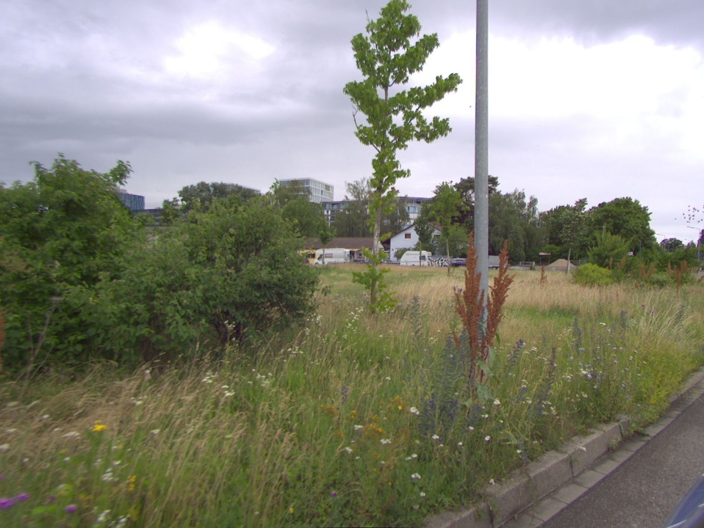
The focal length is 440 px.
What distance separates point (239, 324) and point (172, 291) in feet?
4.11

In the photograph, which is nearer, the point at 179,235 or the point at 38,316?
the point at 38,316

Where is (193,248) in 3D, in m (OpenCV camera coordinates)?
(-1.81, -0.17, 5.04)

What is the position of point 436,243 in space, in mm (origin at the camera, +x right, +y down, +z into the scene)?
(13624, -3276, 69888)

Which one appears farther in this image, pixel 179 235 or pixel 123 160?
pixel 123 160

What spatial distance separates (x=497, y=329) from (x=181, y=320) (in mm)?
5293

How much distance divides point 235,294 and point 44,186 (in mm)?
2152

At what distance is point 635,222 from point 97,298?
66.5 metres

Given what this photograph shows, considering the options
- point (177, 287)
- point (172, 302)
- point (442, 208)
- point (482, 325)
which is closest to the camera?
point (172, 302)

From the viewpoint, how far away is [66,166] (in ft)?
16.5

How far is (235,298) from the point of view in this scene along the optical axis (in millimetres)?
4825

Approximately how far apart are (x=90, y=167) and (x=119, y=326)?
7.25ft

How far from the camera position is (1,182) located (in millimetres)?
5026

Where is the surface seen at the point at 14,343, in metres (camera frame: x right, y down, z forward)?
(-3.11, 0.70, 4.14)

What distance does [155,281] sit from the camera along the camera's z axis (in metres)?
4.12

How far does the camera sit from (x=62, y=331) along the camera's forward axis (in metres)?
4.71

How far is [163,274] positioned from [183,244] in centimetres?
46

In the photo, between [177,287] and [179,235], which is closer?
[177,287]

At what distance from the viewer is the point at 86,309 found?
12.8 ft

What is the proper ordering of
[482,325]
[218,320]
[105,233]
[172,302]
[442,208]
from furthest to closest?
[442,208] → [482,325] → [218,320] → [105,233] → [172,302]

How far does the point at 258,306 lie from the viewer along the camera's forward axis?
521cm

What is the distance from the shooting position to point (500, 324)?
7847 millimetres

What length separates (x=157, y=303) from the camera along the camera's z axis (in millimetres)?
4153
